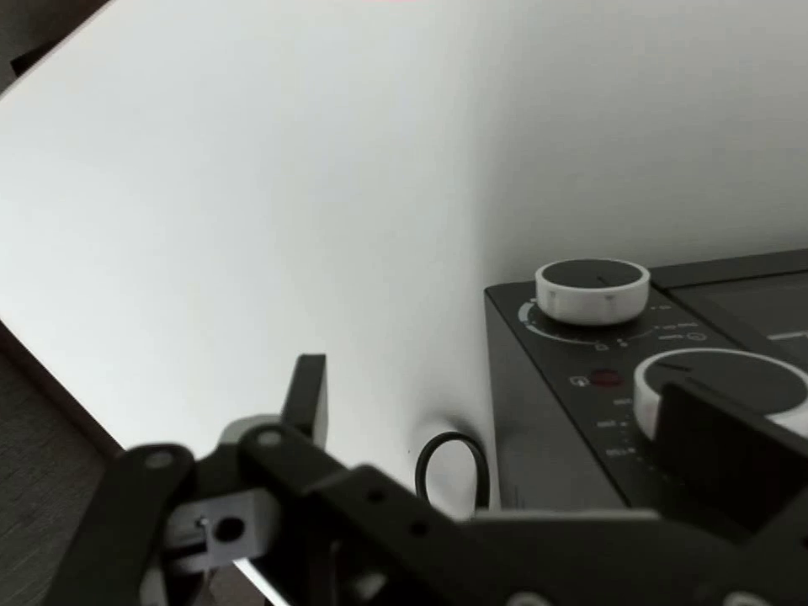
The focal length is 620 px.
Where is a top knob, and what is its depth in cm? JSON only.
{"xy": [590, 289], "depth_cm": 22.6}
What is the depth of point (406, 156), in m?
0.30
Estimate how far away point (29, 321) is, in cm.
30.9
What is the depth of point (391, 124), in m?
0.29
